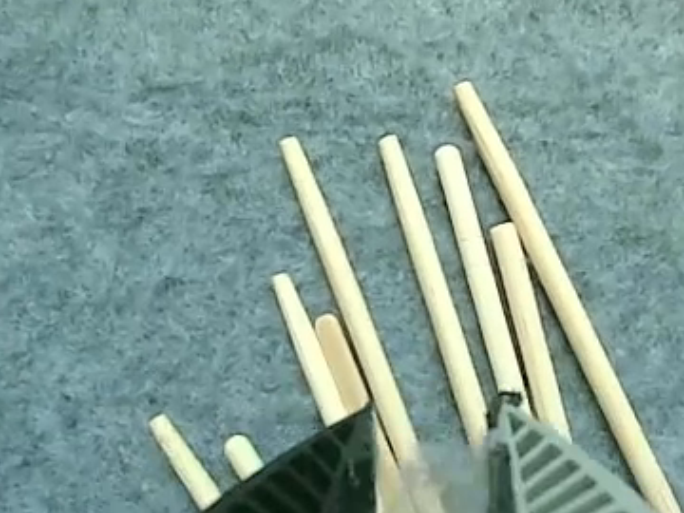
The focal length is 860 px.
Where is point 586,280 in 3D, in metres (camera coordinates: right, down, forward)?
(0.052, 0.005, 0.178)

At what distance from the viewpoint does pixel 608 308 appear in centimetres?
17.7

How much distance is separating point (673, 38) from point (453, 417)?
93 millimetres

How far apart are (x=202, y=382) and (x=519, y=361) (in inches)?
2.67

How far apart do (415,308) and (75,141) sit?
0.083m

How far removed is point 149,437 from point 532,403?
8.2cm

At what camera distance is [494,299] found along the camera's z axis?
0.178 metres

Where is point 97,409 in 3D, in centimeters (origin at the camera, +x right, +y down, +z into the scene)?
(-5.2, 3.3, 18.6)

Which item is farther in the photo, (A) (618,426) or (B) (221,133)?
(B) (221,133)

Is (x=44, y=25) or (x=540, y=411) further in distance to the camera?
(x=44, y=25)

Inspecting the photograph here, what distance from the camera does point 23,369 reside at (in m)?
0.189

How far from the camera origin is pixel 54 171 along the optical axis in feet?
0.636

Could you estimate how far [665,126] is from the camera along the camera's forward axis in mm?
180

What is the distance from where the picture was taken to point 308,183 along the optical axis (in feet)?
0.606

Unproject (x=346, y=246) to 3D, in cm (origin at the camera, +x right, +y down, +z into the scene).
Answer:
(0.1, -0.2, 18.5)

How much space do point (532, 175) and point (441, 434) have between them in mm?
58

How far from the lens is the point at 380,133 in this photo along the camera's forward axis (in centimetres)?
18.7

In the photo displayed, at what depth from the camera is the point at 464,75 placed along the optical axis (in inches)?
7.34

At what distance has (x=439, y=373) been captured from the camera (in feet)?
0.588

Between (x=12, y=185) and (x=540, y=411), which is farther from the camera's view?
(x=12, y=185)

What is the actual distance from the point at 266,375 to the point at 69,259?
0.163 feet
